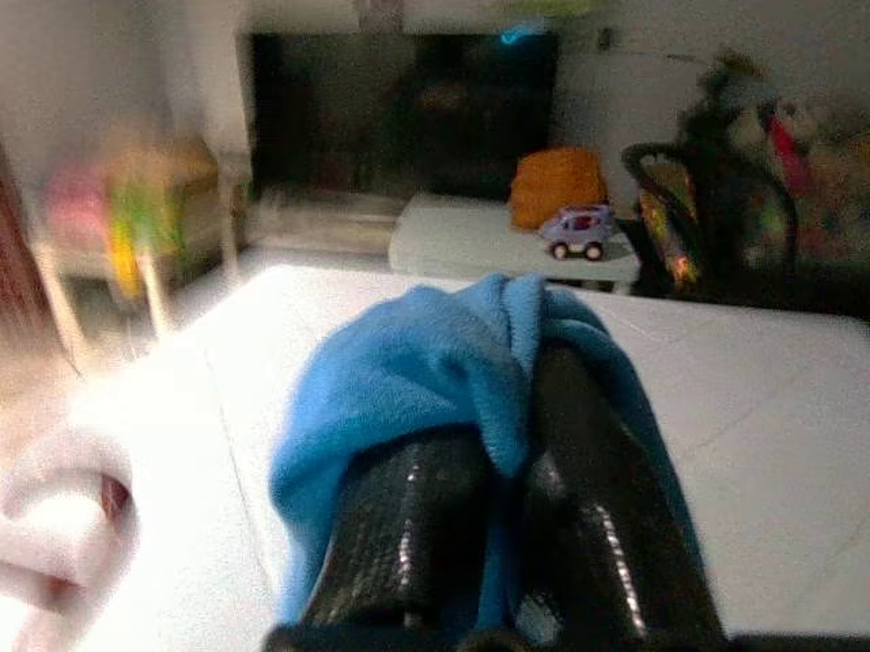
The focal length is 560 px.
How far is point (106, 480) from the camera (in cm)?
38.0
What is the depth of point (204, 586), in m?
0.315
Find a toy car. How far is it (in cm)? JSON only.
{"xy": [578, 230], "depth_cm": 144.7}
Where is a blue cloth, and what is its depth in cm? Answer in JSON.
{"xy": [430, 359], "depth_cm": 6.9}
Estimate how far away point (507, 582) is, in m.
0.067
